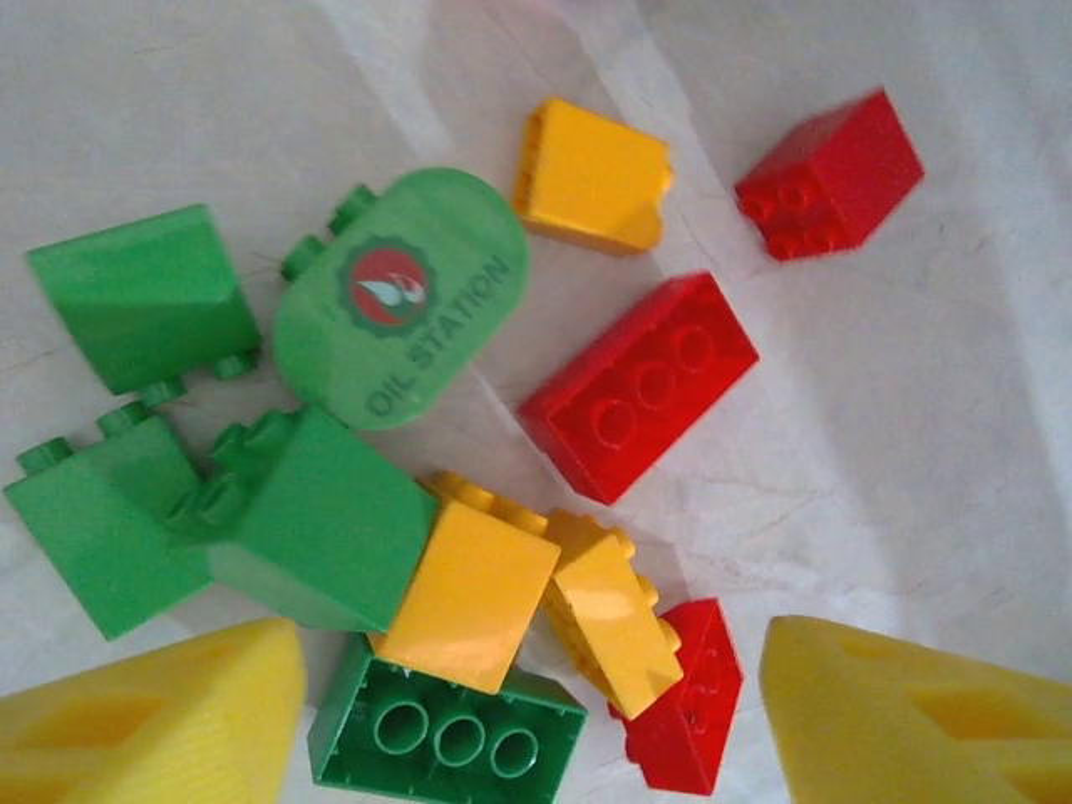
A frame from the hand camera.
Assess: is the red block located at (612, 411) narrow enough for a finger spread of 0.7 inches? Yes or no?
no

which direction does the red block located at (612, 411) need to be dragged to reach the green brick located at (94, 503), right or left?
left

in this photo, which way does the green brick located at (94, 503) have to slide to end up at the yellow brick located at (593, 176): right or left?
right

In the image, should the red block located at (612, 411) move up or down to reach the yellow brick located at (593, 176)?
up

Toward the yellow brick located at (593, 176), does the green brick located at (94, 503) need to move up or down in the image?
up

